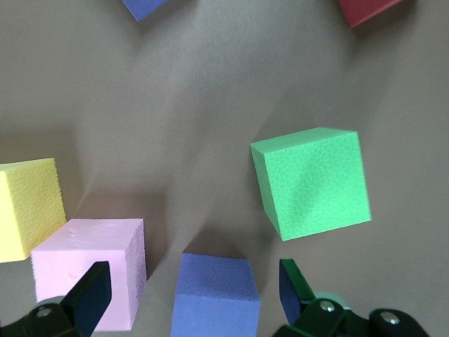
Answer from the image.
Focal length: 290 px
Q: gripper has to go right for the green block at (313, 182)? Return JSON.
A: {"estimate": true}
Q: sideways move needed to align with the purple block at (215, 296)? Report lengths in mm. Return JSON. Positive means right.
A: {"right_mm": 12}
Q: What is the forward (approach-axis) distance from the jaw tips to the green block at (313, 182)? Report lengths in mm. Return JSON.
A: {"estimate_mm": 23}
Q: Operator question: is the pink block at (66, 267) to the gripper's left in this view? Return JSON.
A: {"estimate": true}
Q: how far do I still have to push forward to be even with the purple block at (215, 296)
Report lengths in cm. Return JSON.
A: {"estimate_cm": 2.9}
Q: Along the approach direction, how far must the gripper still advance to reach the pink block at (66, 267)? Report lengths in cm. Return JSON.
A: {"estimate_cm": 2.4}
